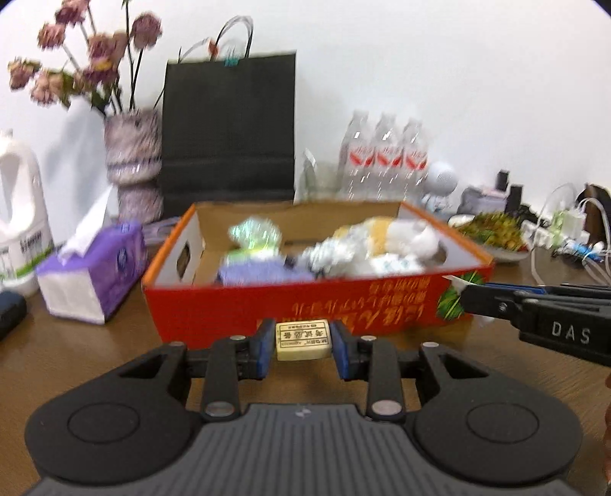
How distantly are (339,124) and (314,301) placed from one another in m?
0.491

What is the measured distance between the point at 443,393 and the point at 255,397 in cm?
16.9

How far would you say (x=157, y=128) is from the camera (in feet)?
1.625

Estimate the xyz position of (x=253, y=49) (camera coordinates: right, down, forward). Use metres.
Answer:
(-0.110, -0.449, 0.492)

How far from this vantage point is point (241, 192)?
51.8 cm

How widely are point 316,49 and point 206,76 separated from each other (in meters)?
0.249

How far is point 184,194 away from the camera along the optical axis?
19.82 inches

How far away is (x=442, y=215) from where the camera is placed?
62.3cm

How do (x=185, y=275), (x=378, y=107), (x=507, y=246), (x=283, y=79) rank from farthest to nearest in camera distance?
(x=378, y=107) → (x=283, y=79) → (x=507, y=246) → (x=185, y=275)

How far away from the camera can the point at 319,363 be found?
0.231 meters

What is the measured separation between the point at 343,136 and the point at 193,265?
1.435 feet

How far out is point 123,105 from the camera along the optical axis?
0.424m

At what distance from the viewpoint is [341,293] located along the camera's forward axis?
22.6 centimetres

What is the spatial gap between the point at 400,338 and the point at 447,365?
0.606ft

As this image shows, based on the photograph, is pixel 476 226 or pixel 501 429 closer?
pixel 501 429

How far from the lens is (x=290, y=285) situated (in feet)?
0.704

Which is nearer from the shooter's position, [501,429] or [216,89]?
[501,429]

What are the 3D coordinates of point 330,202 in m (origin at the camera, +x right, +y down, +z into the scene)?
(0.039, -0.080, 0.418)

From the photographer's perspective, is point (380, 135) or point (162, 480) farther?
point (380, 135)

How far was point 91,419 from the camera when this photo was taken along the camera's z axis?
4.4 centimetres

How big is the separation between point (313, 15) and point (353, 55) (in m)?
0.133

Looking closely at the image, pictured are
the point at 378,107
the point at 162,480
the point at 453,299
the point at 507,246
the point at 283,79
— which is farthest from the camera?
the point at 378,107

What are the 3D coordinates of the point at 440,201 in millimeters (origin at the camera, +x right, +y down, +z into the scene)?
(325, -132, 617)
